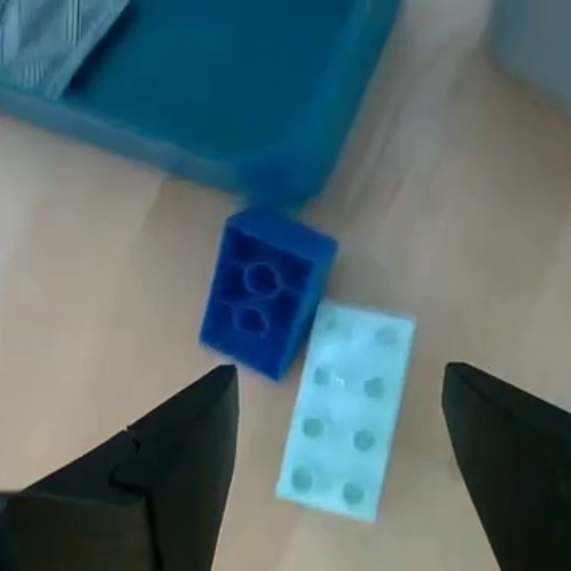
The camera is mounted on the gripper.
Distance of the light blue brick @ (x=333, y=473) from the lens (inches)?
6.3 inches
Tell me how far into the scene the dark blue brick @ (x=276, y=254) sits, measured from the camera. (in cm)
15.9 centimeters
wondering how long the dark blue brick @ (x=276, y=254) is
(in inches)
1.9 inches
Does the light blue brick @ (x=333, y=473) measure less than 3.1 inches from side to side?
yes
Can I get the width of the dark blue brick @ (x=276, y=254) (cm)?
3.4 centimeters
